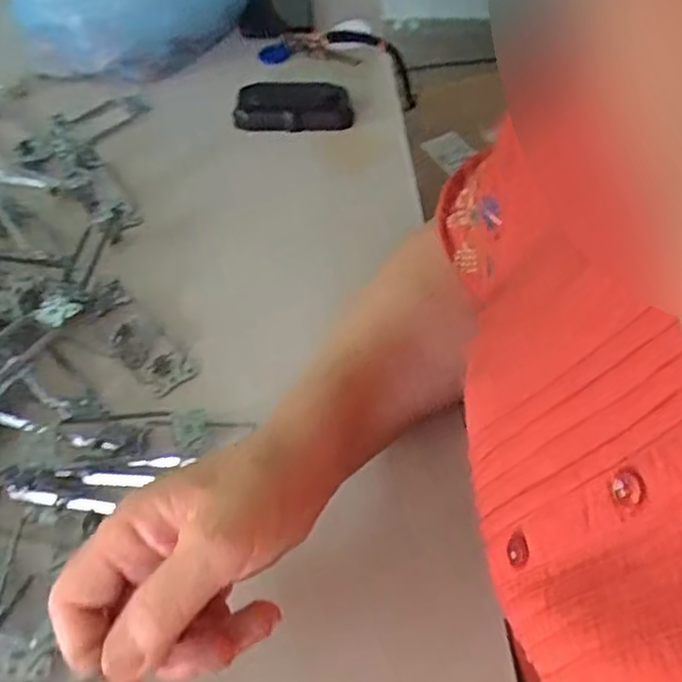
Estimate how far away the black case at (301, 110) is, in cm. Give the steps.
Edges: (233, 110), (353, 110)
Physical size ≈ 11.3 cm
Size in the image = 353 - 233 = 120 px
Focal length ≈ 700 px
Distance = focal length · physical size / size in the image = 700 · 11.3 / 120 = 65.9 cm
